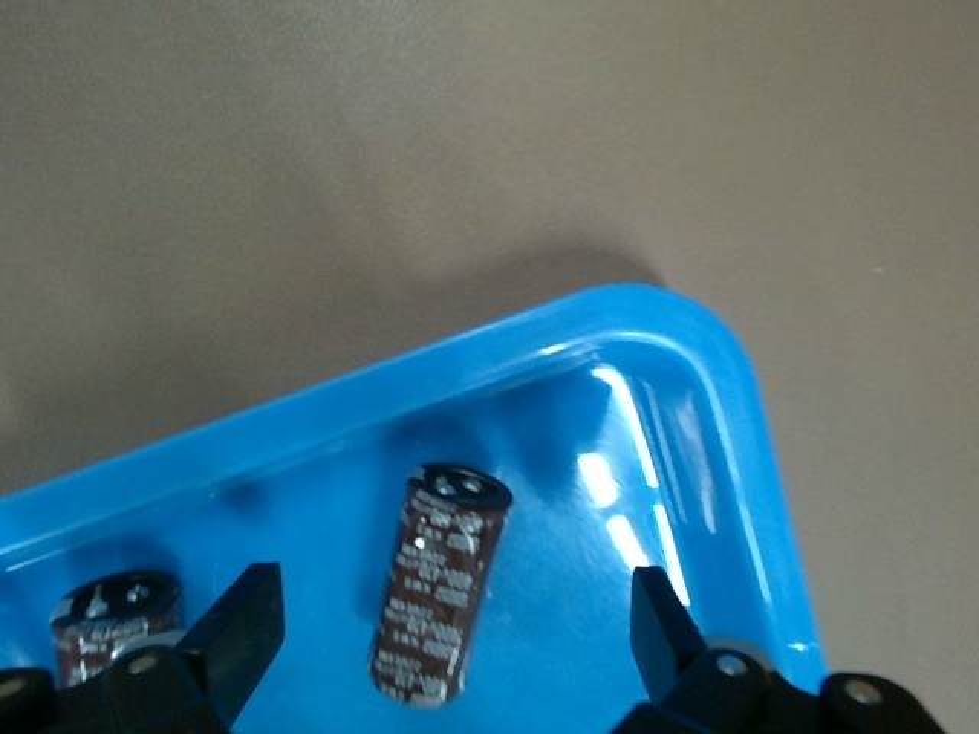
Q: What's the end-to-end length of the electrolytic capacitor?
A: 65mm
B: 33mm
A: A
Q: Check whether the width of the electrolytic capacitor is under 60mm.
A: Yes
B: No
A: A
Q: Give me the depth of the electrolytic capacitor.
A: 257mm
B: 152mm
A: B
